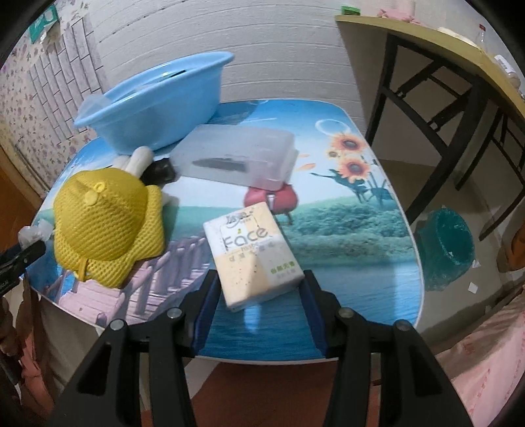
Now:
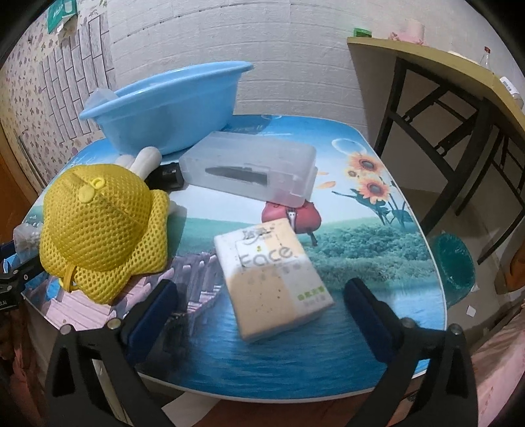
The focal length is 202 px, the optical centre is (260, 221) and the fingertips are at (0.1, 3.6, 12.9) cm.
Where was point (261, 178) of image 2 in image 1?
[240, 166]
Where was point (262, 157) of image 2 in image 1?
[241, 147]
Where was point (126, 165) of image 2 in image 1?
[122, 166]
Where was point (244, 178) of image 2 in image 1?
[226, 168]
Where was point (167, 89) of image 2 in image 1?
[152, 93]
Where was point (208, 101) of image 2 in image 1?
[192, 97]
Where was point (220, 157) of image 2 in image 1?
[204, 150]
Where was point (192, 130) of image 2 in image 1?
[180, 124]
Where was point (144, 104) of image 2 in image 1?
[133, 108]
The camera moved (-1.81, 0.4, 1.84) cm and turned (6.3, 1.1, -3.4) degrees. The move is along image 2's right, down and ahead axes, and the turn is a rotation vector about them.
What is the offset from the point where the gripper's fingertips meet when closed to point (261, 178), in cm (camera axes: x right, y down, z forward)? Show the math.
In image 1: (240, 166)
Lens distortion: small
With the camera's turn undone = (240, 166) rotated by (-6.3, -1.1, 3.4) degrees = (239, 188)
Disparity in x = 239 - 261 = -22 px
Pixels from centre = 239 - 260 = -21 px
Depth = (focal length · move right - pixels from centre · move ahead) / disparity = (202 · (-1.81) - (-21) · 1.84) / (-22) = (-365.62 - (-38.64)) / (-22) = -326.98 / (-22) = 14.9 cm
Right of the camera = (x - centre x) · depth / focal length = (261 - 260) · 14.9 / 202 = 0.1 cm
Down from the camera = (y - centre y) · depth / focal length = (178 - 221) · 14.9 / 202 = -3.2 cm
Offset = (right, down, depth) - fingertips = (0.1, -3.2, 14.9) - (0.1, 3.6, 12.9) = (0.0, -6.8, 2.0) cm
Between the fingers? no
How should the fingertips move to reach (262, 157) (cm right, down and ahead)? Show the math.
In image 1: (241, 147)
Lens distortion: small
With the camera's turn undone = (241, 147) rotated by (-6.3, -1.1, 3.4) degrees = (241, 170)
Disparity in x = 241 - 262 = -21 px
Pixels from centre = 241 - 260 = -19 px
Depth = (focal length · move right - pixels from centre · move ahead) / disparity = (202 · (-1.81) - (-19) · 1.84) / (-21) = (-365.62 - (-34.96)) / (-21) = -330.66 / (-21) = 15.7 cm
Right of the camera ≈ 0.2 cm
Down from the camera ≈ -5.2 cm
Offset = (right, down, depth) - fingertips = (0.2, -5.2, 15.7) - (0.1, 3.6, 12.9) = (0.1, -8.8, 2.8) cm
Between the fingers? no
